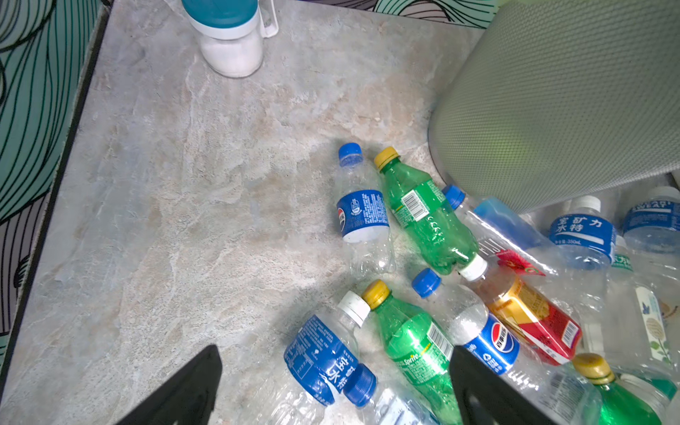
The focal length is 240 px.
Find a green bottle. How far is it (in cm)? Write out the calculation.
Pixel: (419, 349)
Edge pixels: (399, 367), (442, 332)
Size in pixels = √((442 - 399)² + (367 - 332)²) = 55 px
Actual size ≈ 5.5 cm
Depth = focal length · actual size / size in pixels = 240 · 5.5 / 55 = 24.0 cm
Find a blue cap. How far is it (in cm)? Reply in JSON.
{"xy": [360, 387], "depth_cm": 23.1}
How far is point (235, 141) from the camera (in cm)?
31.9
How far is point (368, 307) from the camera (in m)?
0.25
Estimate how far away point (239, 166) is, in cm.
31.0
